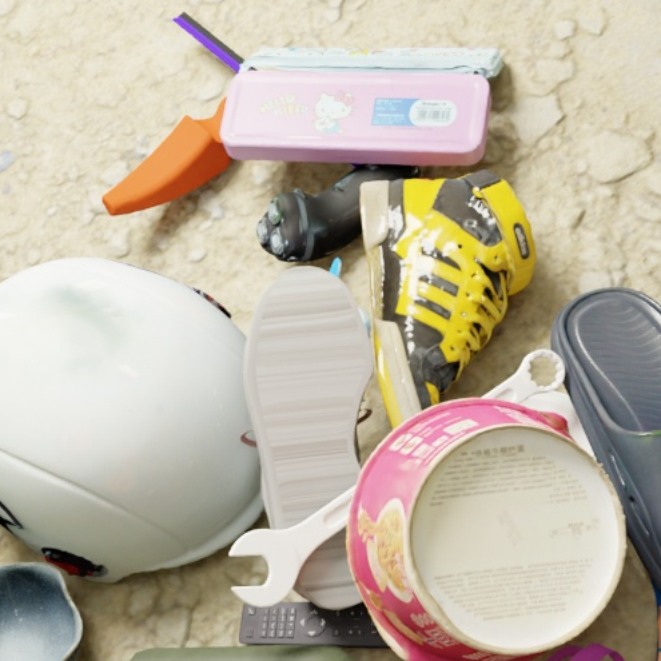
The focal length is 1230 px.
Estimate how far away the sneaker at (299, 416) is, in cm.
85.1
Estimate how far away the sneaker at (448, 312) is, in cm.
87.8
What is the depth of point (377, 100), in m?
0.962
